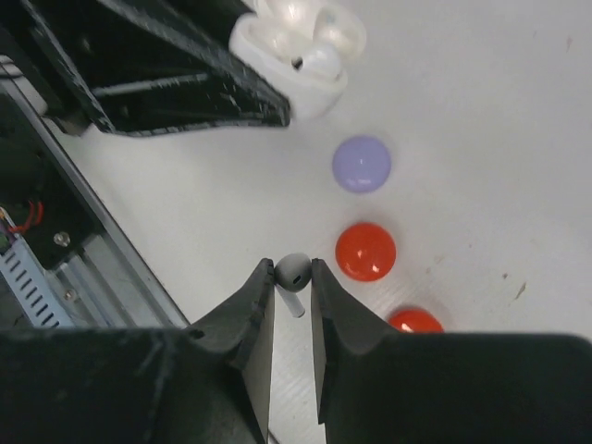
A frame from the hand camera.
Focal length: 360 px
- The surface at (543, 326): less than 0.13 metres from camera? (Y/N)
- N
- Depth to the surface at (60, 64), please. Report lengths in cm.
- about 13.5 centimetres
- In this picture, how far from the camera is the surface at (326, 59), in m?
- about 0.135 metres
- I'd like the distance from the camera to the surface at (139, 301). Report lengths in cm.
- about 33.4 centimetres
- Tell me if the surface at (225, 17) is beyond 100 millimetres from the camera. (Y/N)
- Y
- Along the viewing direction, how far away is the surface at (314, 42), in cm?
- about 13.9 centimetres
